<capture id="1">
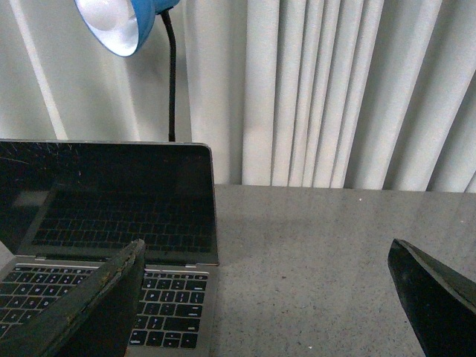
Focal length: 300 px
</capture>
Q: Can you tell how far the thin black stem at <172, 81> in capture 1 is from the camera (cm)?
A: 46.2 cm
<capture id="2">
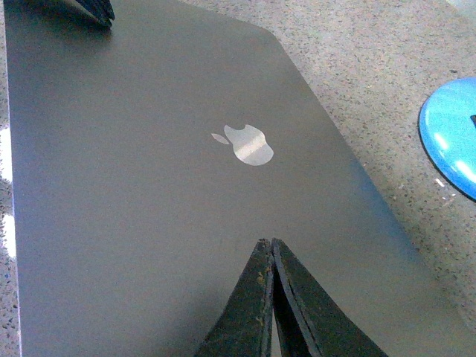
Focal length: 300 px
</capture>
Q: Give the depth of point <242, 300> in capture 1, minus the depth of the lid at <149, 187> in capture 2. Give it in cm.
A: 24.3 cm
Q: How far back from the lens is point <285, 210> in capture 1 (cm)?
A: 54.8 cm
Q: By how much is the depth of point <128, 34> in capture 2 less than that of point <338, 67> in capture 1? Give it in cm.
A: 28.7 cm
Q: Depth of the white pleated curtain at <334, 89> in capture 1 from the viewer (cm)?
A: 50.5 cm
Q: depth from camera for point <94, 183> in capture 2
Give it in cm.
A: 12.8 cm
